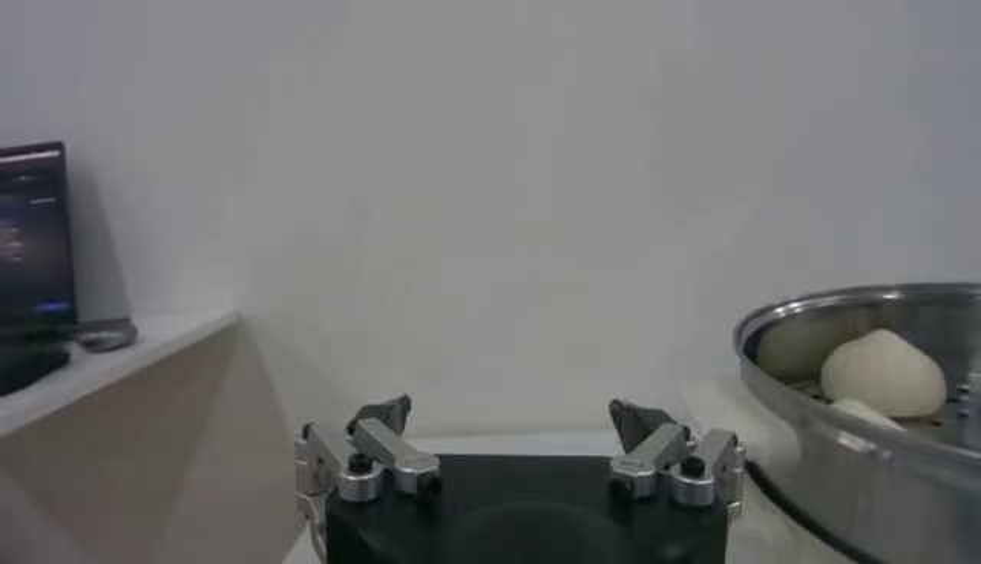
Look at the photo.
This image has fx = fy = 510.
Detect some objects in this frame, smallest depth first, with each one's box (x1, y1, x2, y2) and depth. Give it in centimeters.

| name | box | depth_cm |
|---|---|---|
| metal steamer pot | [734, 284, 981, 564] | 21.6 |
| white steamed bun | [822, 330, 946, 417] | 36.6 |
| black computer mouse | [74, 319, 138, 352] | 58.2 |
| black computer monitor | [0, 143, 77, 339] | 70.2 |

